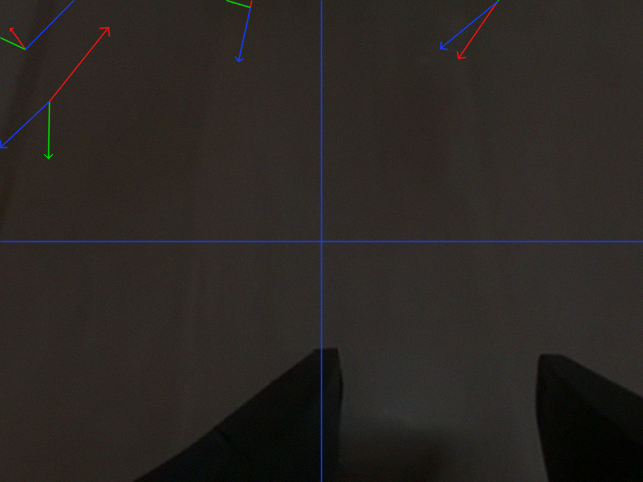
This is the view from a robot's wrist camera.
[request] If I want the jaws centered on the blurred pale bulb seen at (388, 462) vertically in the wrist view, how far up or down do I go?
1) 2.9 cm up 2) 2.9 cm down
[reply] 2
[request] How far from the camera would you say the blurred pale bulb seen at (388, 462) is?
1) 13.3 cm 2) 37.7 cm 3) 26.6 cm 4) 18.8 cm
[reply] 1
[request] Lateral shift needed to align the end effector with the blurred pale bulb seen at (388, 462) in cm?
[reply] 1.0 cm left
